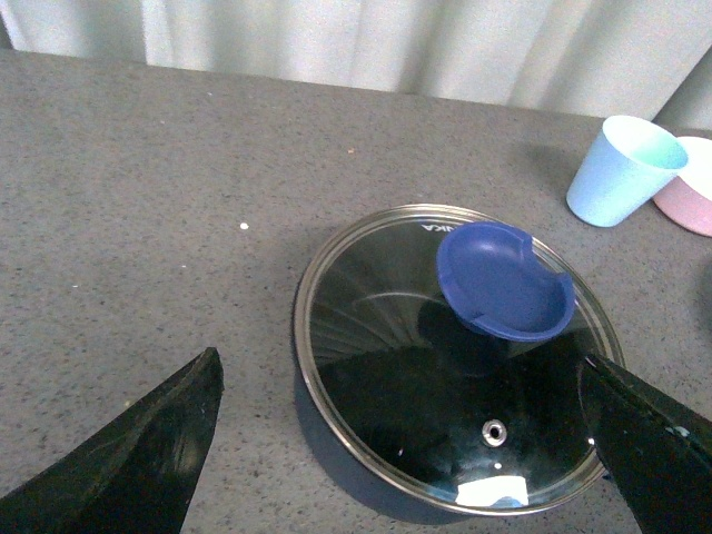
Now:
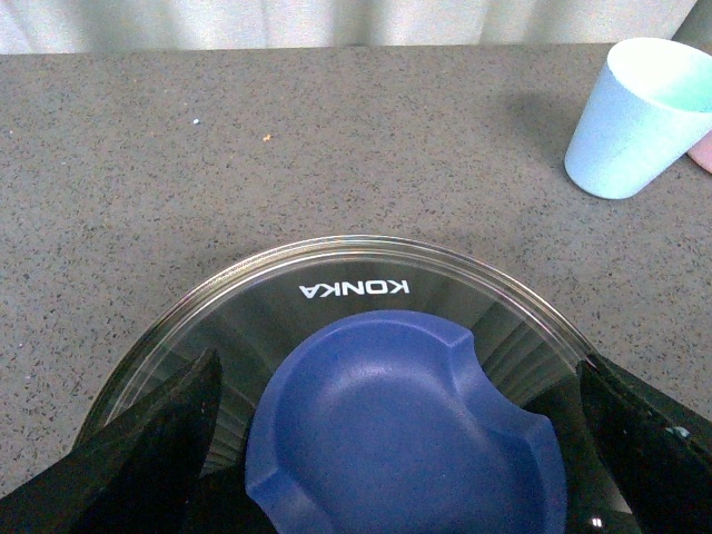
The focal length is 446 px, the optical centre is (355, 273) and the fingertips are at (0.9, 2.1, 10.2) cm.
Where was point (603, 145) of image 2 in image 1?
[595, 187]
